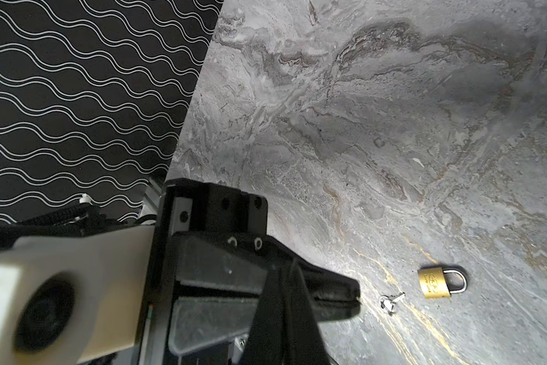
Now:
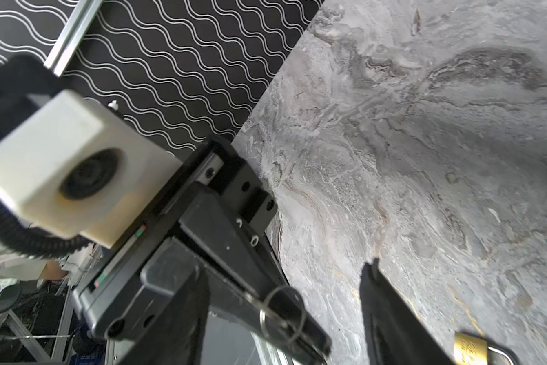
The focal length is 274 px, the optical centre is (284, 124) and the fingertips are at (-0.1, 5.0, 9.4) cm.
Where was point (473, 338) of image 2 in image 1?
[431, 269]
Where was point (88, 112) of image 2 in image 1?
out of view
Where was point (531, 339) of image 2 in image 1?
[469, 250]
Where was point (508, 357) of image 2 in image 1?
[458, 272]
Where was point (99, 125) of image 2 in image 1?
[15, 272]
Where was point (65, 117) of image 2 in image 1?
out of view
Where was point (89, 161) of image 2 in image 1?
[34, 304]
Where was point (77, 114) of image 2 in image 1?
out of view
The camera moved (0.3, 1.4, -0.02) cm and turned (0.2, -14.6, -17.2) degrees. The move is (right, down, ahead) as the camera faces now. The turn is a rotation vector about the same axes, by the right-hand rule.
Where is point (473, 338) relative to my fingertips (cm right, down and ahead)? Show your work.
Match in image 1: (431, 269)
Lens distortion: small, but non-square pixels can throw off triangulation
Depth by eye ≈ 23.3 cm
Right of the camera ≈ 16.2 cm
Down from the camera ≈ 17.0 cm
From the fingertips = (right, down, depth) − fingertips = (16.2, 17.0, 23.3) − (-0.1, 5.0, 9.4) = (16.3, 12.0, 13.9) cm
Between the fingers? no
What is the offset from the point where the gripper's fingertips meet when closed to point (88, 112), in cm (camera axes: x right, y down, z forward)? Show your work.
Match in image 1: out of view, so can't triangulate
Depth by eye ≈ 7.8 cm
Right of the camera = (x − centre x) × depth ÷ focal length = (88 − 284) × 7.8 ÷ 274 = -5.6 cm
Down from the camera = (y − centre y) × depth ÷ focal length = (112 − 124) × 7.8 ÷ 274 = -0.3 cm
From the fingertips = (right, down, depth) − fingertips = (-5.6, -0.3, 7.8) − (-0.1, 5.0, 9.4) = (-5.5, -5.3, -1.6) cm
Between the fingers? no
